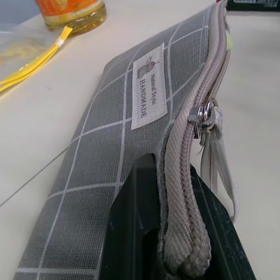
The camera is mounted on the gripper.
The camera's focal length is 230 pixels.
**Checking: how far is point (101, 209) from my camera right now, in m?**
0.108m from the camera.

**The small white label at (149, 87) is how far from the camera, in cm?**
The depth is 13.8cm.

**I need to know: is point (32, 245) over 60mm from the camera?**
yes

